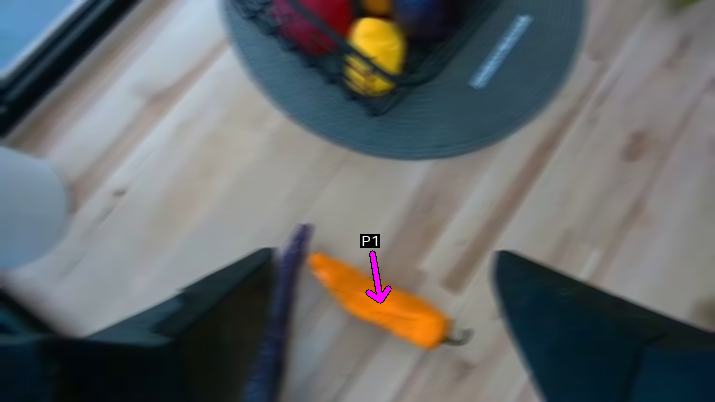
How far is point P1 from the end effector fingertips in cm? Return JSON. {"answer_cm": 18.8}
